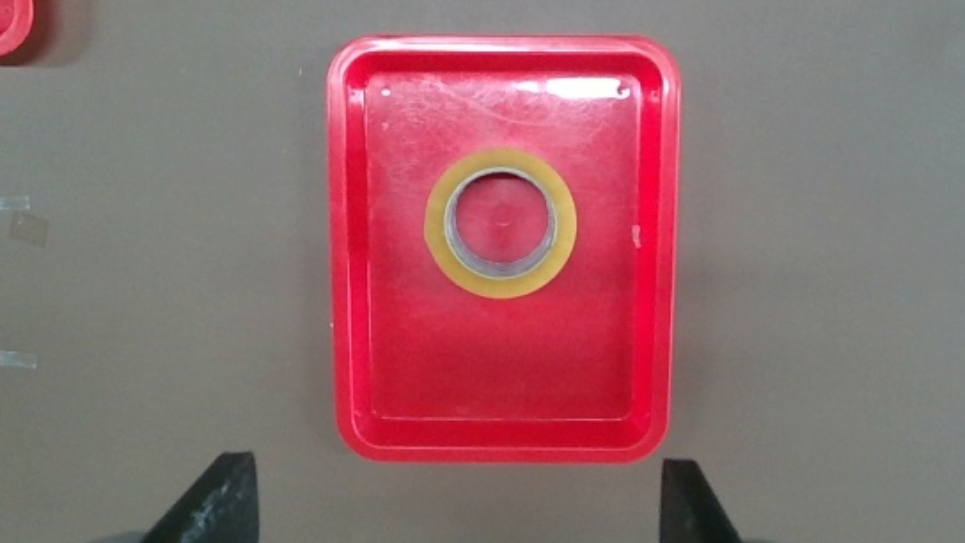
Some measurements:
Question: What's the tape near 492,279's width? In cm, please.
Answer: I'd put it at 11.1 cm.

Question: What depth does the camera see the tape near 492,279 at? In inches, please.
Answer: 19.9 in from the camera.

